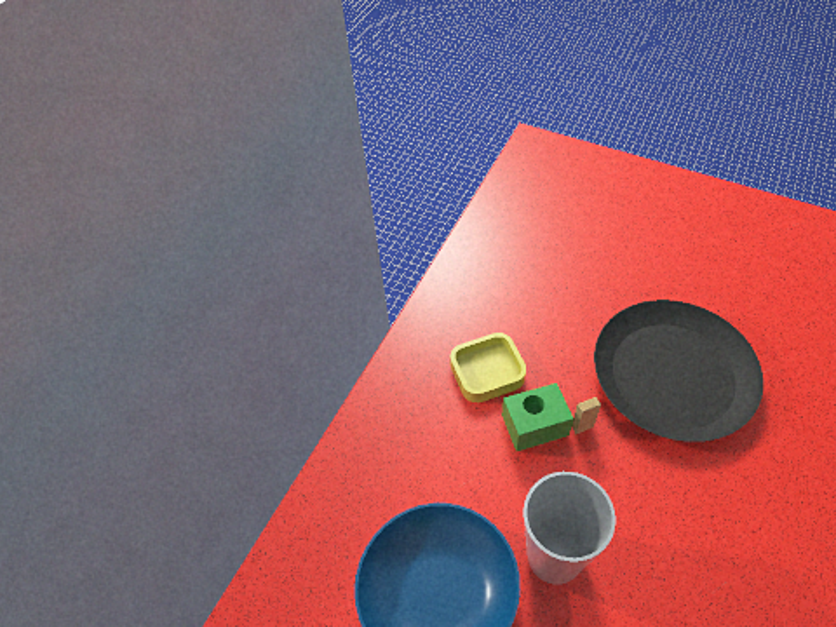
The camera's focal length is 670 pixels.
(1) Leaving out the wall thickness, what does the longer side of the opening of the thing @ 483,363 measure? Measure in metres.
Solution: 0.068 meters
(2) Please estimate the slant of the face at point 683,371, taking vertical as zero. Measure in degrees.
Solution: 90 degrees
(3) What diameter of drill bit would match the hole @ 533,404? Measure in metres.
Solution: 0.024 meters
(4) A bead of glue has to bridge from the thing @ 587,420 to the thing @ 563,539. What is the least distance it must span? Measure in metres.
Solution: 0.105 meters
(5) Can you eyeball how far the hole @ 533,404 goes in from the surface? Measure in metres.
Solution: 0.021 meters
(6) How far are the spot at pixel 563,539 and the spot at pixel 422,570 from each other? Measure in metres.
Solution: 0.146 meters
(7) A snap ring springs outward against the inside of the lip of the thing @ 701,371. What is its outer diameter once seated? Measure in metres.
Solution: 0.194 meters
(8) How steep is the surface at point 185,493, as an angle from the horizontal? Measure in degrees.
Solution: 90 degrees
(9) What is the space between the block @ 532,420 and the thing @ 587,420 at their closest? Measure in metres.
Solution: 0.007 meters
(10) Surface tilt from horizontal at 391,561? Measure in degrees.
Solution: 36 degrees
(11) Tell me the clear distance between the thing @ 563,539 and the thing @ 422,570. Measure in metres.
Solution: 0.013 meters
